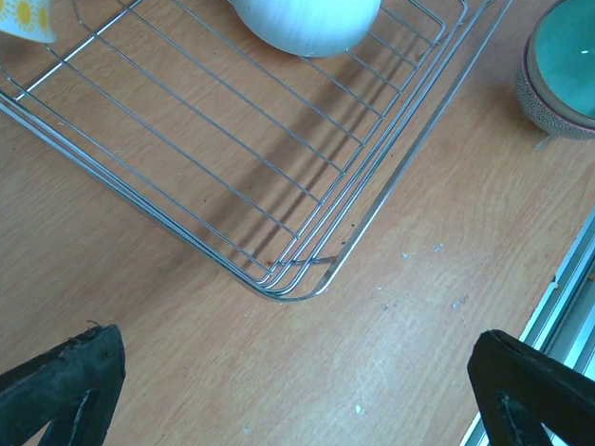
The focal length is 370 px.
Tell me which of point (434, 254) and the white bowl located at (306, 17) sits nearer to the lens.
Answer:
I'd say the white bowl located at (306, 17).
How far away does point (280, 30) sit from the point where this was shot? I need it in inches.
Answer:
About 10.2 inches from the camera.
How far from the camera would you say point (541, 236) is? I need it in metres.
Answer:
Depth: 0.324 metres.
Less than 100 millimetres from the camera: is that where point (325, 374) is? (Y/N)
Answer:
N
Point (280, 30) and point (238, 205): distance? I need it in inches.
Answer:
Straight line: 5.0 inches.
